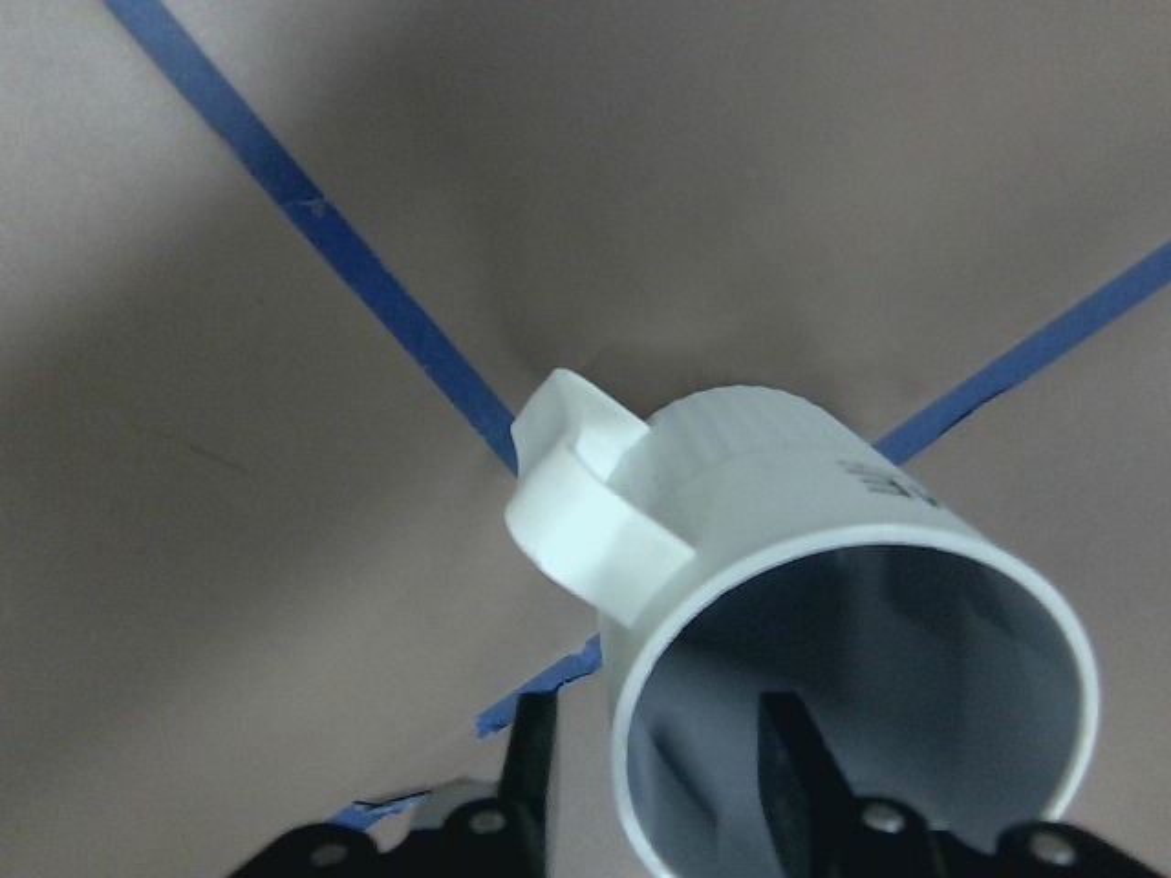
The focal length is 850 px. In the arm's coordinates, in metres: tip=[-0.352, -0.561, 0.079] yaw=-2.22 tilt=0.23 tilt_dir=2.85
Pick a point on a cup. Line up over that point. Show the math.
Cup: at (751, 549)
Spot straight below the gripper: (655, 745)
Gap right in the image ≈ 0.012 m
Gap up in the image ≈ 0.048 m
Image right, in the arm's axes = (cos(yaw), sin(yaw)) = (cos(-2.22), sin(-2.22)) = (-0.605, -0.797)
Image up, in the arm's axes = (-sin(yaw), cos(yaw)) = (0.797, -0.605)
Move = gap right × image right + gap up × image up = 0.012 × (-0.605, -0.797) + 0.048 × (0.797, -0.605) = (0.031, -0.039) m
Goal = tip + move = (-0.352, -0.561) + (0.031, -0.039) = (-0.321, -0.600) m
Distance to move = √(0.031² + (-0.039)²) = 0.050 m
Already lined up (within 0.02 m)? 0.050 ≥ 0.02, so no
